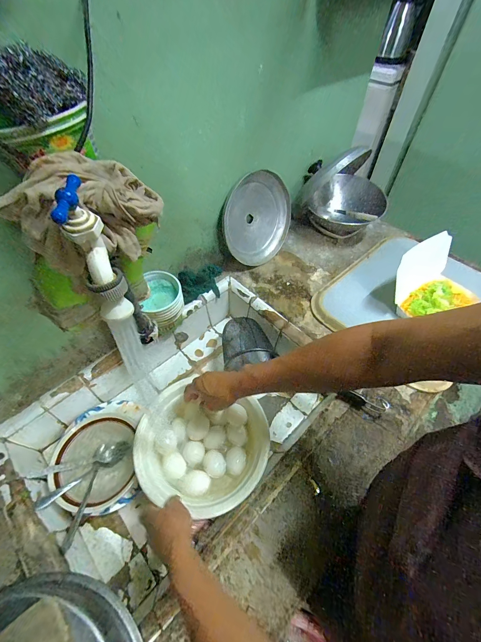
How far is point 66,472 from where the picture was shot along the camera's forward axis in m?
0.534

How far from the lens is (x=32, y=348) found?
22.49 inches

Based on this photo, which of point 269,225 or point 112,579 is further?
point 269,225

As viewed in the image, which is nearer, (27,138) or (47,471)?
(27,138)

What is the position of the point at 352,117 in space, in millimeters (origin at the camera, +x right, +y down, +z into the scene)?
(393, -715, 991)

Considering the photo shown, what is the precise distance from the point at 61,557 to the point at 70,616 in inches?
5.39

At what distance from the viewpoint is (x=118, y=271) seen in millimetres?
309

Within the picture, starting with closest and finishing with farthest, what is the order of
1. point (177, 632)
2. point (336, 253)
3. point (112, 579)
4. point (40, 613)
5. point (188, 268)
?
point (40, 613), point (177, 632), point (112, 579), point (188, 268), point (336, 253)

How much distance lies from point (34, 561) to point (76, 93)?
620 mm

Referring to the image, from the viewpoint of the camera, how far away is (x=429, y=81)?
715 mm

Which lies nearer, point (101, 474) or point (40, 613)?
point (40, 613)

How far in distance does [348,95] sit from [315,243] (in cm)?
47.7

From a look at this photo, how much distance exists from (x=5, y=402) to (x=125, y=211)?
0.505m

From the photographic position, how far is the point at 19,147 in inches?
11.79

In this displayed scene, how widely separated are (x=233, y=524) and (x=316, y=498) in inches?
5.54

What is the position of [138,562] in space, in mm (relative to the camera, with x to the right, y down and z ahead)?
(-182, 431, 502)

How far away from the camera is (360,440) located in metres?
0.518

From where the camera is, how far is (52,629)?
1.056 feet

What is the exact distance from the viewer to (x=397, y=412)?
0.551 m

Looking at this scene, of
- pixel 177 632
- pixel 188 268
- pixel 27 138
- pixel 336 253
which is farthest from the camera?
pixel 336 253

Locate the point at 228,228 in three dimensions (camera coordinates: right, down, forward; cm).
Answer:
(-3.1, -24.7, 75.3)

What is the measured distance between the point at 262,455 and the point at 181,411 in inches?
7.61

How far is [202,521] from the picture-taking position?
1.528 feet
